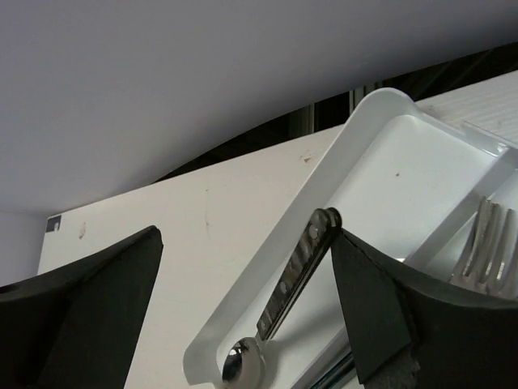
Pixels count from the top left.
does the gripper need to shift right to line up with the white tray @ [400, 173]

yes

does the gripper need to shift right to line up with the fork @ [486, 267]

yes

Tell me how far the end effector's fingertips are from the small spoon @ [244, 368]. No need to be exact.

approx. 14 cm

How far in the gripper's pointing direction does the white tray @ [400, 173] lie beyond the fingertips? No need to be exact.

approx. 6 cm

